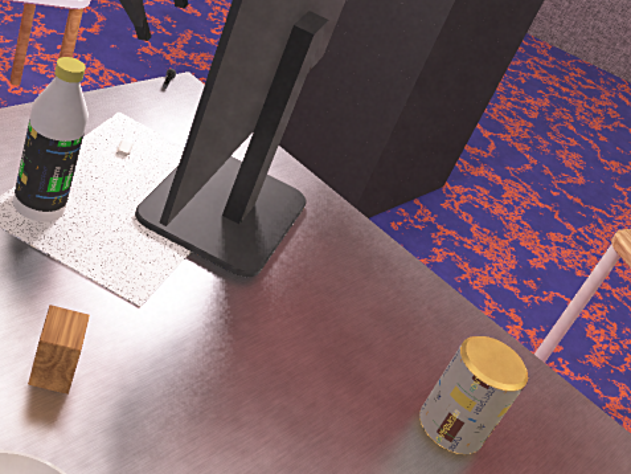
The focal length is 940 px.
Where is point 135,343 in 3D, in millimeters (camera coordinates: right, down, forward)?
(-186, 110, 964)

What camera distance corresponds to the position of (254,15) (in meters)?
0.84

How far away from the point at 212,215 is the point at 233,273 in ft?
0.32

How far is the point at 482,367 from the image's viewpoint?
95.9 cm

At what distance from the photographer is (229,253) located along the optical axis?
111.7 centimetres

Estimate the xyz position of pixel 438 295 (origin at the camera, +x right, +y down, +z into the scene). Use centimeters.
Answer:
(15.7, 7.5, 122.4)

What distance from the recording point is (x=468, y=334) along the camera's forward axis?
118.3 cm

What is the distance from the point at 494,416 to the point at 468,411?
0.03 metres

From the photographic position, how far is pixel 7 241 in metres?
1.01

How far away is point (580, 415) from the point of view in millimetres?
1138

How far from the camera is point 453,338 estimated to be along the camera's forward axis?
1.17 metres

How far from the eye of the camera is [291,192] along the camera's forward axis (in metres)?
1.27

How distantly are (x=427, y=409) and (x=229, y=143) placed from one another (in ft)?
1.16

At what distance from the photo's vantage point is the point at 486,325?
121.2 centimetres

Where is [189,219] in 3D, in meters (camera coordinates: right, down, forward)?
(-0.154, -0.022, 1.141)
